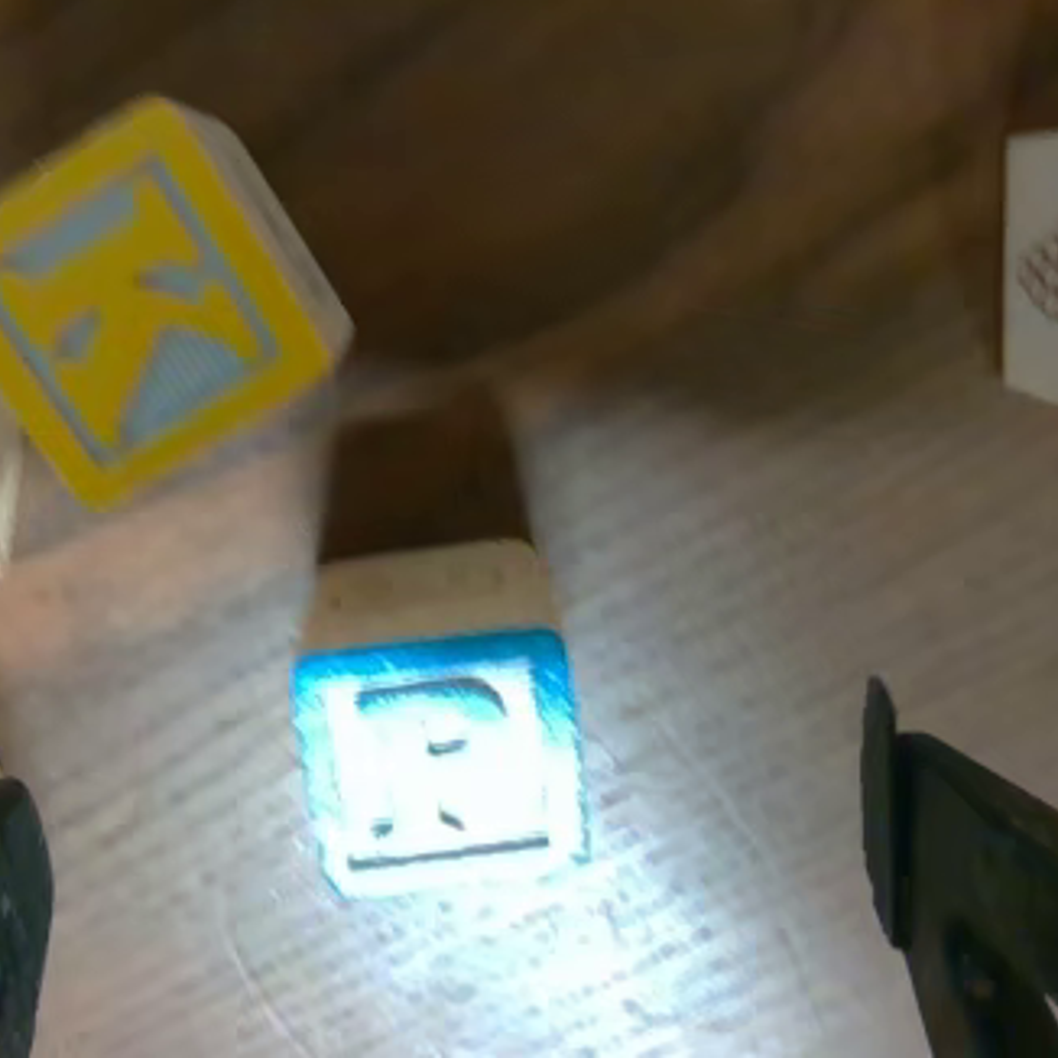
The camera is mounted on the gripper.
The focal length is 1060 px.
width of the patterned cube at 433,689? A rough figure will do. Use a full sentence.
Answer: The patterned cube at 433,689 is approximately 3 cm in width.
